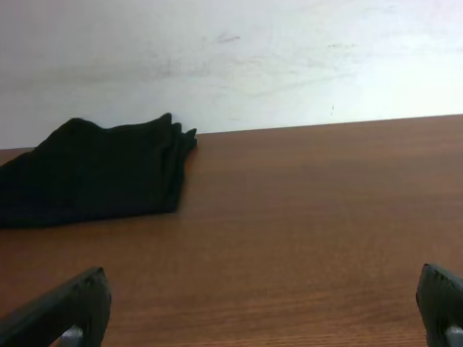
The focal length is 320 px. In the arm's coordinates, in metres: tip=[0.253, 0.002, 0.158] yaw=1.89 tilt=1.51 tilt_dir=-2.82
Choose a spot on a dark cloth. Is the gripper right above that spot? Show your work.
Dark cloth: pixel (99, 173)
Going straight down, the gripper lands: below the picture
Gap right in the picture ≈ -0.257 m
Gap up in the picture ≈ 0.339 m
Picture right, in the arm's axes = (cos(yaw), sin(yaw)) = (cos(1.89), sin(1.89)) = (-0.314, 0.949)
Picture up, in the arm's axes = (-sin(yaw), cos(yaw)) = (-0.949, -0.314)
Move = gap right · picture right + gap up · picture up = -0.257 · (-0.314, 0.949) + 0.339 · (-0.949, -0.314) = (-0.241, -0.350) m
New position = tip + move = (0.253, 0.002) + (-0.241, -0.350) = (0.012, -0.348) m
Length of the move = √((-0.241)² + (-0.350)²) = 0.425 m
Lined up (within 0.02 m)? 0.425 ≥ 0.02, so no
